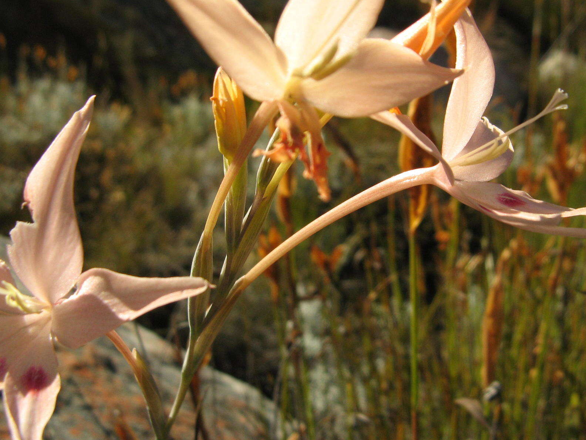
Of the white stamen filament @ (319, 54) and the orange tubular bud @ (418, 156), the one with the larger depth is the orange tubular bud.
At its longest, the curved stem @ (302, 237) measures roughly 0.05 metres.
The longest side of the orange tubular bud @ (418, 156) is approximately 0.04 metres.
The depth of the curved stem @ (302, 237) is 0.14 metres.
